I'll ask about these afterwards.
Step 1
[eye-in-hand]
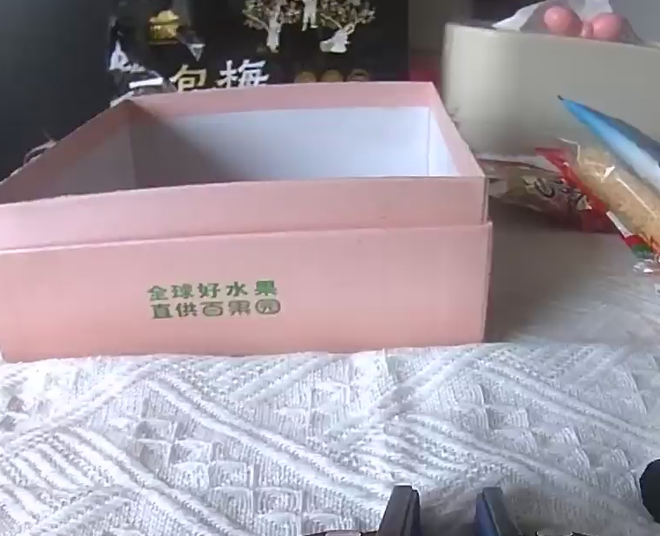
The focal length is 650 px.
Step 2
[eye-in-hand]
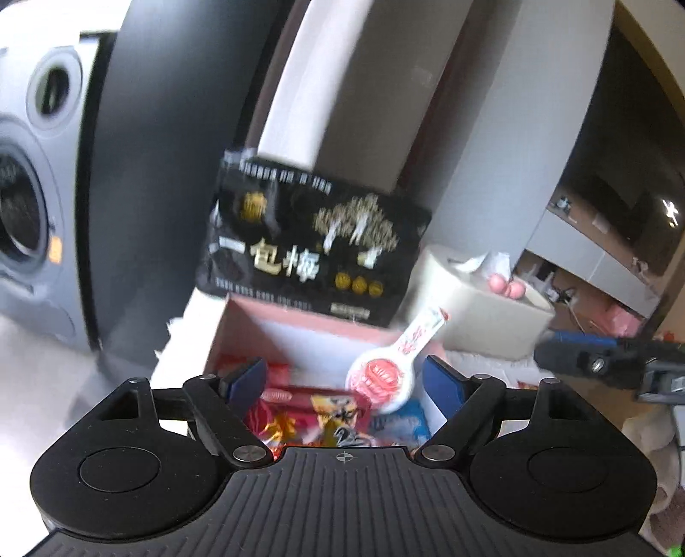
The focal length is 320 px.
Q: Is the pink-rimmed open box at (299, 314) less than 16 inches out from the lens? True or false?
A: True
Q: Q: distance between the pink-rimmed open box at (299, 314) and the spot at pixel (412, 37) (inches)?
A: 32.2
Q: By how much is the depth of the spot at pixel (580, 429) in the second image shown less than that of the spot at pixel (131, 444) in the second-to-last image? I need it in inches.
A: 5.1
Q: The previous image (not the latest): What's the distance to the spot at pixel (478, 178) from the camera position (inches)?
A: 8.2
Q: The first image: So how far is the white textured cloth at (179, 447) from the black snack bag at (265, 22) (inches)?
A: 14.4
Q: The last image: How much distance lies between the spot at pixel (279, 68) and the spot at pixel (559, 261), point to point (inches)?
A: 54.2
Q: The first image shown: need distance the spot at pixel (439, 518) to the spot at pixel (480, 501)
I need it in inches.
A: 0.5
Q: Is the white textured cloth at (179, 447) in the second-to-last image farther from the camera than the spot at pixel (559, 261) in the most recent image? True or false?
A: False
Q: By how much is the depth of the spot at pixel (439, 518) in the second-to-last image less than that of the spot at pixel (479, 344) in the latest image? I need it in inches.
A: 9.7
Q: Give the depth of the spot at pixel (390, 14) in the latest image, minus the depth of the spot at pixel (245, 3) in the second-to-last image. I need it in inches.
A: 5.7
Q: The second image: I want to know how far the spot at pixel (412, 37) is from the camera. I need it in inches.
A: 25.8
